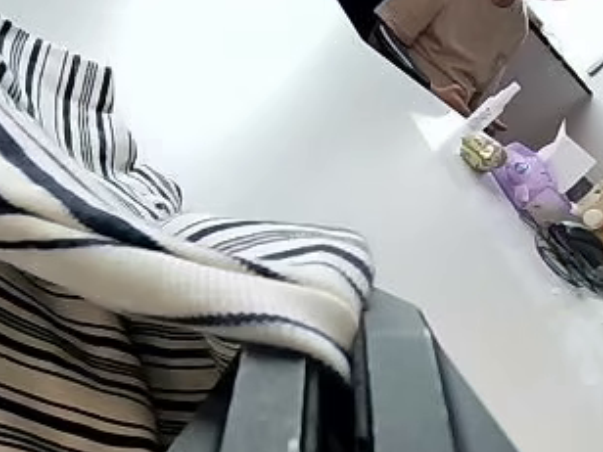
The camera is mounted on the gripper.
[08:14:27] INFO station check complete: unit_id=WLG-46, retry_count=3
Which is farther out, the spot at 439,47 or the point at 525,180? Use a full sentence.
Answer: Of the spot at 439,47 and the point at 525,180, the camera is farther from the spot at 439,47.
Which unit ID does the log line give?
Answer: WLG-46
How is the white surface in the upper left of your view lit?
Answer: Very brightly, almost washed out
Report the depth value at the spot at 185,449. Give it in metres. Use a full sentence.
Answer: In this image, the depth of the spot at 185,449 is roughly 0.065 m.
Which sits closer to the camera, the spot at 492,200 or the spot at 488,110, in this frame? Use a full sentence.
Answer: Between the spot at 492,200 and the spot at 488,110, the one that comes first in depth is the spot at 492,200.
Distance from the point at 525,180 to the spot at 185,449, in metres? Use a full sentence.
Answer: Between the spot at 185,449 and the point at 525,180, the distance is 0.957 m.
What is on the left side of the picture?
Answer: A black-and-white striped cloth
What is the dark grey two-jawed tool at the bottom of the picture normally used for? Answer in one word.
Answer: Gripping
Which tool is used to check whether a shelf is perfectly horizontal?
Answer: A spirit level
